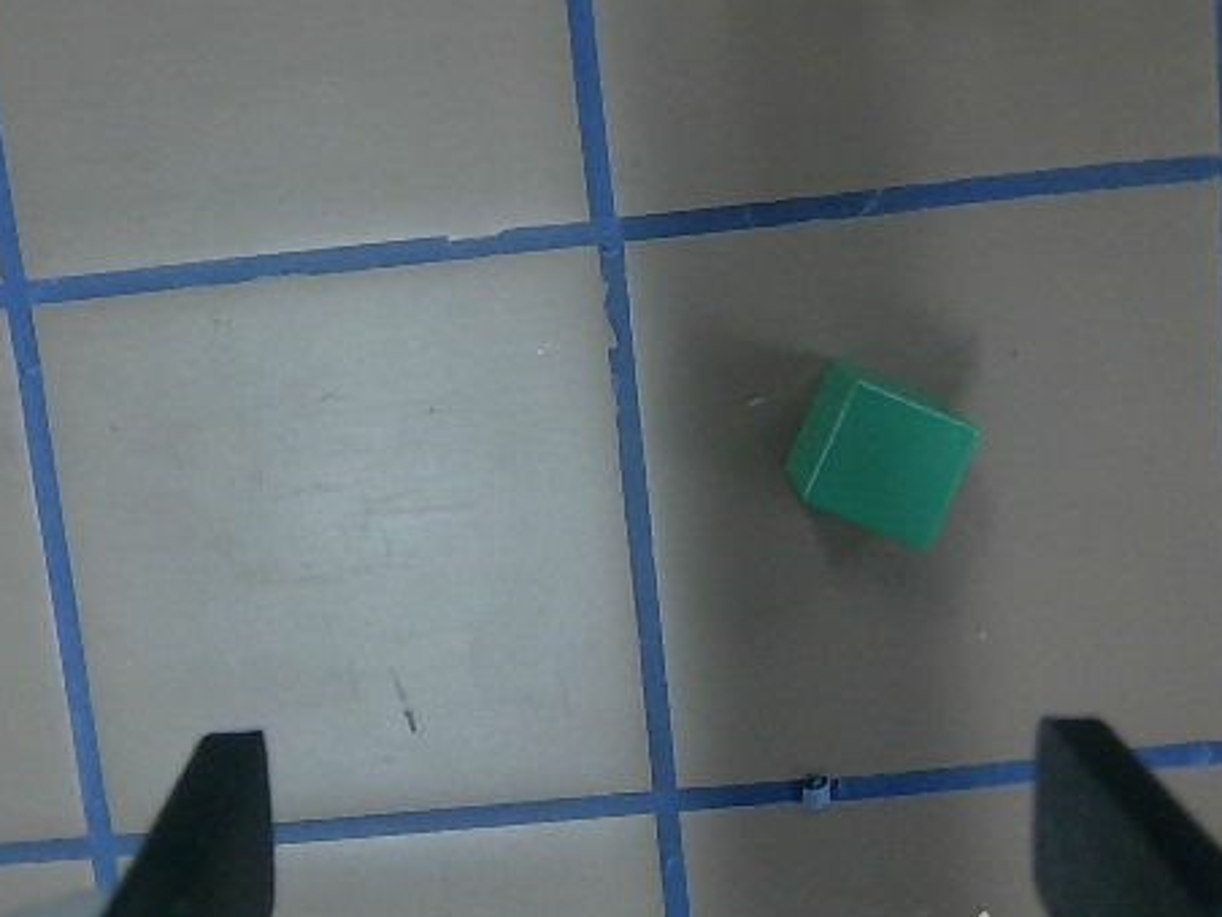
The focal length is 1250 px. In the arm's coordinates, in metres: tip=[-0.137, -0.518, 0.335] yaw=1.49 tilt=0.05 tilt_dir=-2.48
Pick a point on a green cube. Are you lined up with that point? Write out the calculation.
Green cube: pixel (877, 458)
Spot straight below the gripper: (612, 380)
Gap right in the image ≈ 0.094 m
Gap up in the image ≈ -0.022 m
Image right, in the arm's axes = (cos(yaw), sin(yaw)) = (cos(1.49), sin(1.49)) = (0.081, 0.997)
Image up, in the arm's axes = (-sin(yaw), cos(yaw)) = (-0.997, 0.081)
Move = gap right × image right + gap up × image up = 0.094 × (0.081, 0.997) + (-0.022) × (-0.997, 0.081) = (0.030, 0.092) m
Target = tip + move = (-0.137, -0.518) + (0.030, 0.092) = (-0.107, -0.426) m
Length of the move = √(0.030² + 0.092²) = 0.097 m
Lined up (within 0.02 m)? 0.097 ≥ 0.02, so no
